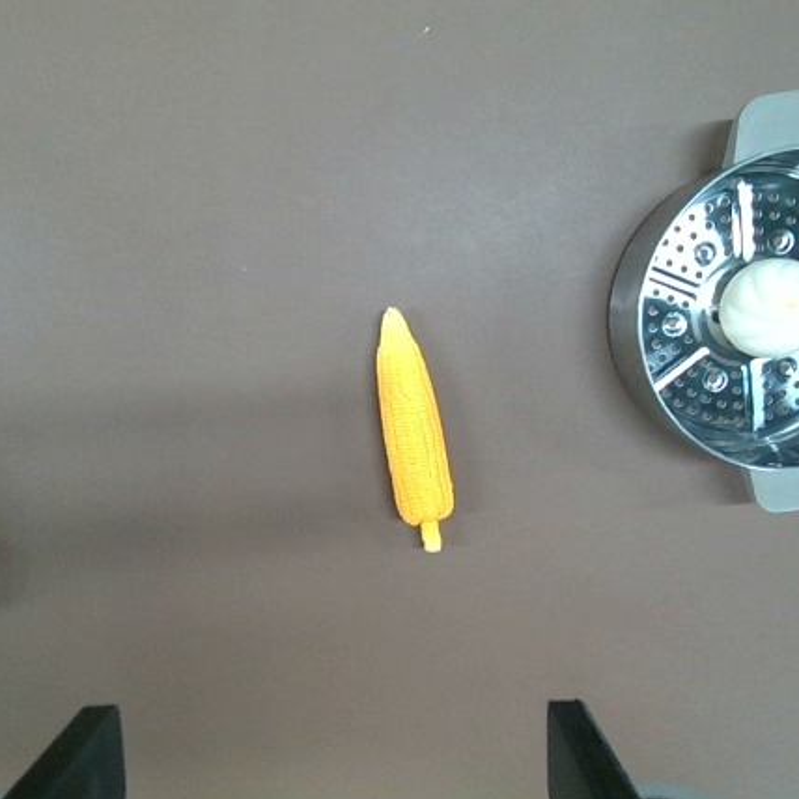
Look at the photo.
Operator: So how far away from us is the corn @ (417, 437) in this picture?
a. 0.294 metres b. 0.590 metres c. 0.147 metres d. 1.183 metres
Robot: b. 0.590 metres
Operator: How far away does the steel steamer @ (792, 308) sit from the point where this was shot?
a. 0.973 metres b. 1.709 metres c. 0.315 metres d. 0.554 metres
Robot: d. 0.554 metres
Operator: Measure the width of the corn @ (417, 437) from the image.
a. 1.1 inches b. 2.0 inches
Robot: b. 2.0 inches
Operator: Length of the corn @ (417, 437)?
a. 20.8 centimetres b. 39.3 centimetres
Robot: a. 20.8 centimetres
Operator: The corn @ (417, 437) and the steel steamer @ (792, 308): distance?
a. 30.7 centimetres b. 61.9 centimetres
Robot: a. 30.7 centimetres
